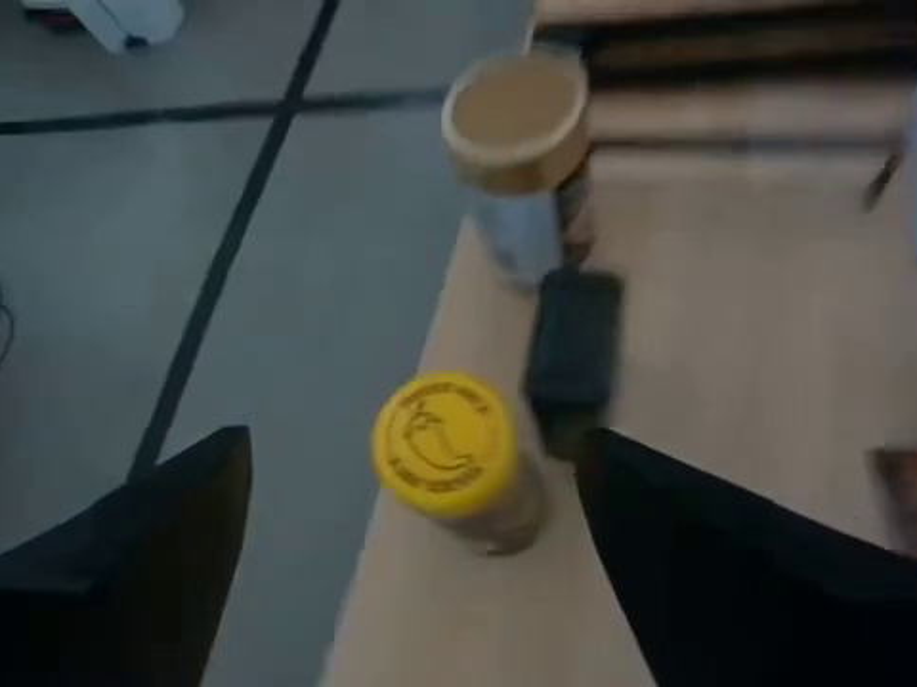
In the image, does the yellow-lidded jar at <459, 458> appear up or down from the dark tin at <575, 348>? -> down
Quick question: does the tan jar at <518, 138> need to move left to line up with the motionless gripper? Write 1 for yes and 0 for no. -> 1
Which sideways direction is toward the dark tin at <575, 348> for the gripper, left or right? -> right
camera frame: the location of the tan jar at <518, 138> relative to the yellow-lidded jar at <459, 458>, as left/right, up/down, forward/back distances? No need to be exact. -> 3 centimetres right, 12 centimetres up, 5 centimetres forward
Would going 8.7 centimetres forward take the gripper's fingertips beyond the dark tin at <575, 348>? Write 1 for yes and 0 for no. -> 0
